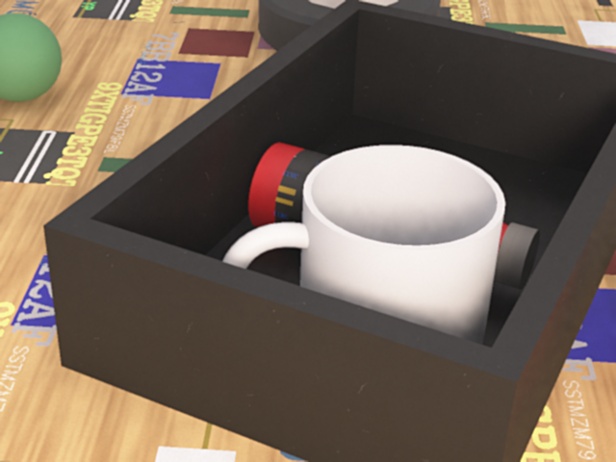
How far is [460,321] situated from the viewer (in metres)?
0.425

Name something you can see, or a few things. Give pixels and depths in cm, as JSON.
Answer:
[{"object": "ball", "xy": [27, 58], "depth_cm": 64.8}]

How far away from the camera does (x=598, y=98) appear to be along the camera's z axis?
1.956 ft

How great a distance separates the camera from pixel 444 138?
653 millimetres

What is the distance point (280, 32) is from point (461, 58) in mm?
172

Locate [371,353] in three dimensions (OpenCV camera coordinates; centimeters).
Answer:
(2.3, 4.4, 37.8)

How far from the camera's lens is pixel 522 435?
407 millimetres

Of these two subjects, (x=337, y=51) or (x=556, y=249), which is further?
(x=337, y=51)

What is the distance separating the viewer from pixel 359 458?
40.7cm

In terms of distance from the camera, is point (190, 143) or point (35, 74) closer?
point (190, 143)

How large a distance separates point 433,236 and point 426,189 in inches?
0.96

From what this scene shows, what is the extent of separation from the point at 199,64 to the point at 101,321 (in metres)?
0.342

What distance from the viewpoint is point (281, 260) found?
0.536 m

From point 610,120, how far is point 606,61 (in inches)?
1.42

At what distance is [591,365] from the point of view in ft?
1.569

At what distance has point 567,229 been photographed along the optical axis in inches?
17.13

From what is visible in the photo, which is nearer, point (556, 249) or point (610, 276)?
point (556, 249)

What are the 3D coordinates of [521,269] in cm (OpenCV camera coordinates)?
(10.0, 1.8, 48.9)
